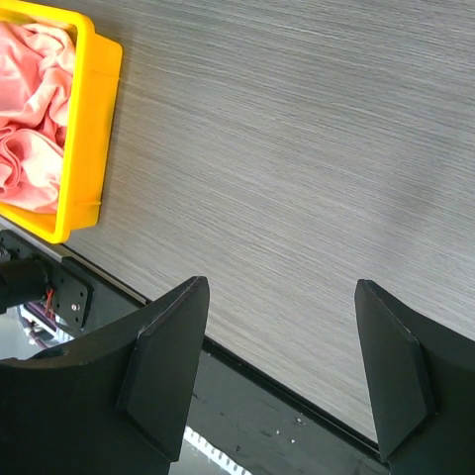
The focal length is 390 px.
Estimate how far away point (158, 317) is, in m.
0.099
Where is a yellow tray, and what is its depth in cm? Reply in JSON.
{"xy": [99, 54], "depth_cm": 40.3}
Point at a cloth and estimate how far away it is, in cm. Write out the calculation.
Position in the image: (20, 86)
Edge pixels: (5, 202), (26, 25)
Size in pixels = sqrt((26 - 5)**2 + (202 - 25)**2) = 178 px
Physical size ~ 21.6 cm
Distance = focal length * physical size / size in pixels = 390 * 21.6 / 178 = 47.3 cm
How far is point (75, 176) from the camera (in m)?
0.428
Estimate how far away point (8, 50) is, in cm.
44.9
